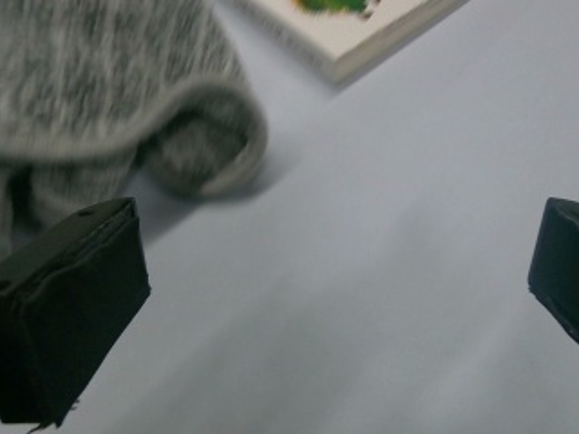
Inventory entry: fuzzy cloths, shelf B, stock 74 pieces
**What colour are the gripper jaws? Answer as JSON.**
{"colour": "black"}

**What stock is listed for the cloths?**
74 pieces

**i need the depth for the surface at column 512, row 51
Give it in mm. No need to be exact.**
190 millimeters

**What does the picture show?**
A gripper's two dark jaws are over a pale surface, with a fuzzy grey cloth at the upper left and part of a flat, book-like item at the top.

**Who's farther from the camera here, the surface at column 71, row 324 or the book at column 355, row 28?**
the book at column 355, row 28

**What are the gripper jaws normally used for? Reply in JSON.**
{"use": "grasping and holding objects"}

